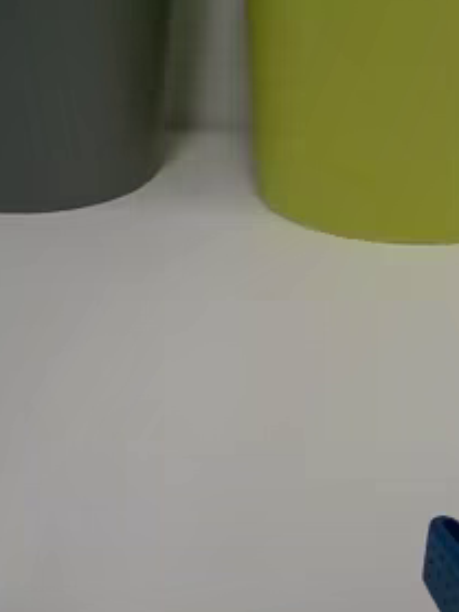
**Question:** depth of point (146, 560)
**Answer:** 25.2 cm

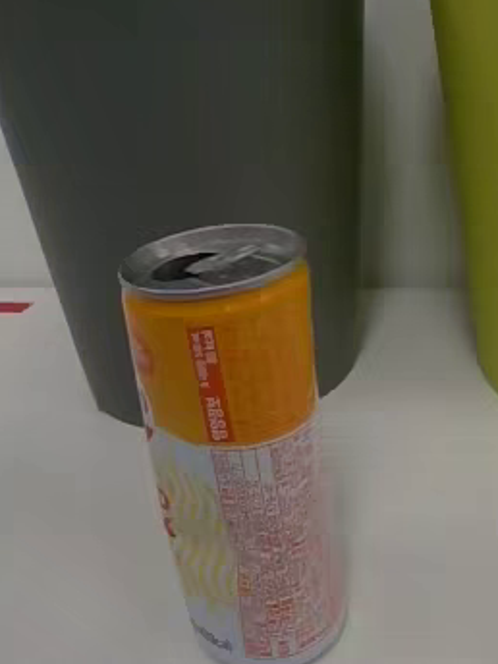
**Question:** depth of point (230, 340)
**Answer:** 19.1 cm

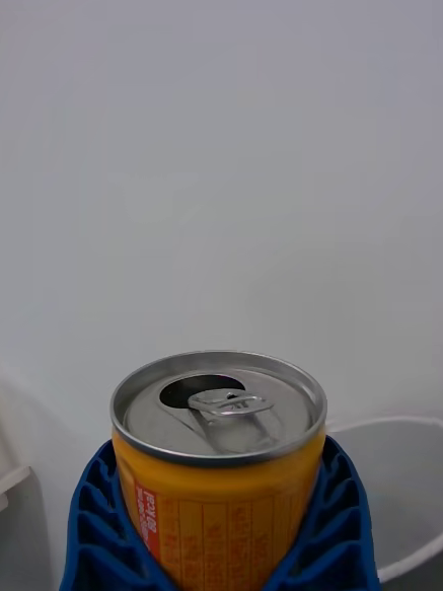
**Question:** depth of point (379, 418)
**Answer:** 38.0 cm

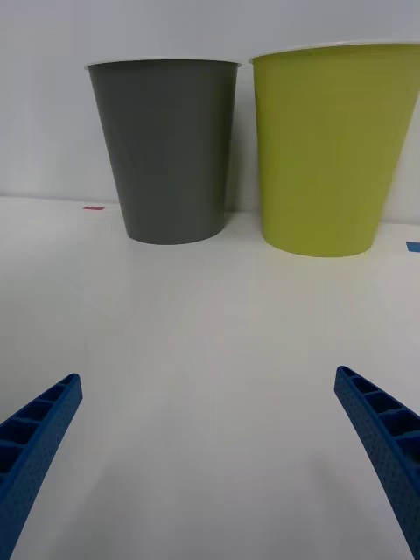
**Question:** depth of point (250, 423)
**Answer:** 22.0 cm

